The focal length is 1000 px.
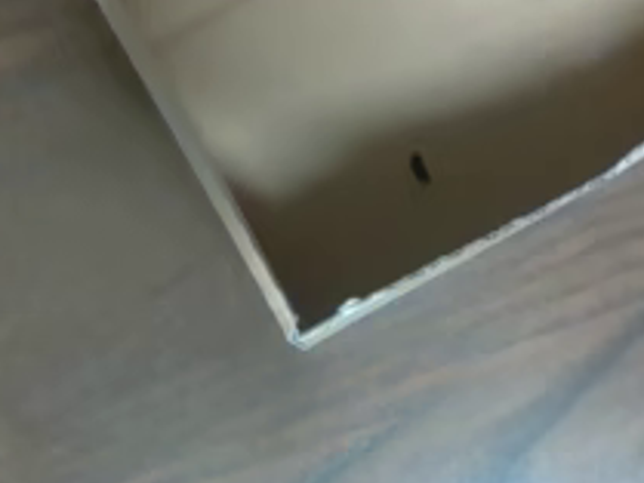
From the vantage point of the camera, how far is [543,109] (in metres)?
0.378

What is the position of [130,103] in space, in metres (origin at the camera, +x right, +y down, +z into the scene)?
(-0.074, -0.054, 0.383)

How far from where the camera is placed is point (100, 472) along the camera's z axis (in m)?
0.364

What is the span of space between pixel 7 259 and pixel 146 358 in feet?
0.216

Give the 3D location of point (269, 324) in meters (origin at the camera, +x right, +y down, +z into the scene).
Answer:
(-0.020, 0.031, 0.370)

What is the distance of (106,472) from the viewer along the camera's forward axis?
0.364 meters

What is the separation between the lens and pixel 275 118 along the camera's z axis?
38.1cm

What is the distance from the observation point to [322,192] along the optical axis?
37.6 cm

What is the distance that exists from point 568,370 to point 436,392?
0.048 meters

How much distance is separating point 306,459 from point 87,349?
0.297ft

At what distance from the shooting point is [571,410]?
36.3cm

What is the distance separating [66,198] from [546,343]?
0.186 meters

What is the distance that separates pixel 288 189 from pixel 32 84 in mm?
109

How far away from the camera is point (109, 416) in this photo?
367 millimetres

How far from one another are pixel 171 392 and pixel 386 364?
80 mm

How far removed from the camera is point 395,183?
14.80 inches

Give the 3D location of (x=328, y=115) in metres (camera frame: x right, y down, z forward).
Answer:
(0.002, -0.048, 0.380)

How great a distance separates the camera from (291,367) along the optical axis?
0.368m
